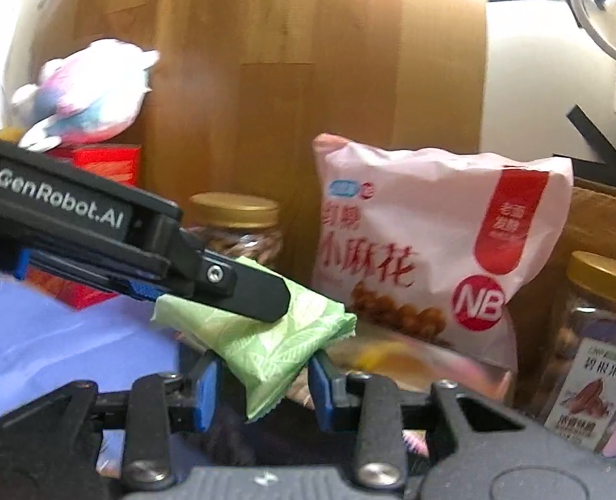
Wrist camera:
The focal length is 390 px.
What's the range from the camera to the spot at [456, 413]?
A) 1.7 centimeters B) 15.6 centimeters C) 7.4 centimeters D) 3.6 centimeters
=> C
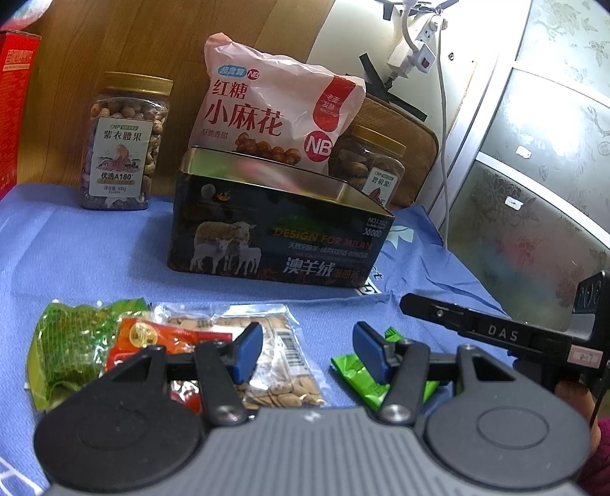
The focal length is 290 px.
What's the range from the camera to the spot at [222, 406]?
A) 1.3 centimeters B) 2.8 centimeters C) 13.5 centimeters D) 6.2 centimeters
=> D
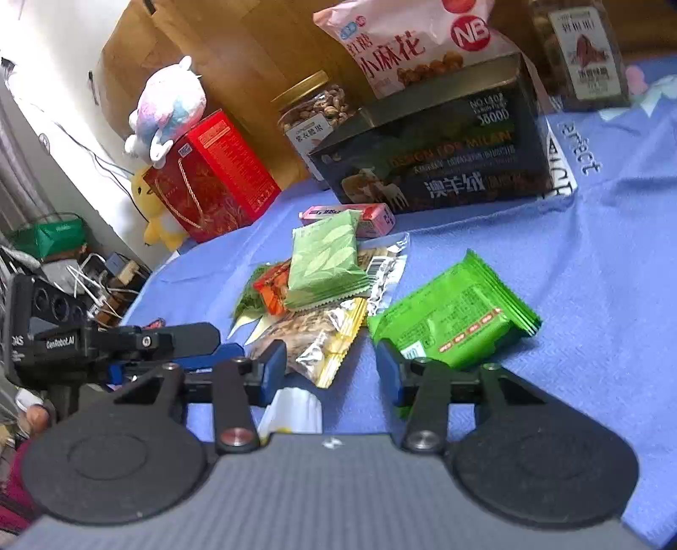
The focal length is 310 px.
What's the range from the camera to the spot at [111, 294]?
A) 76.8 centimeters B) 117.4 centimeters C) 50.2 centimeters
=> A
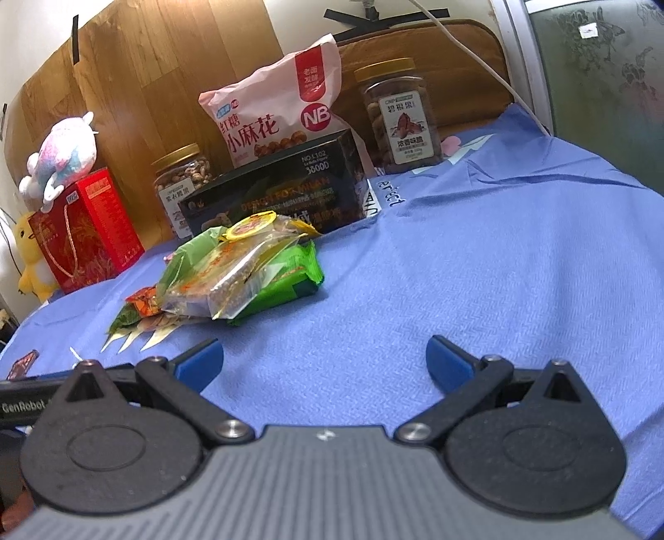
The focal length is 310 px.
What's the range from the camera to the spot at [153, 28]?
A) 19.2 centimeters B) 36.6 centimeters C) 69.9 centimeters D) 10.1 centimeters
=> B
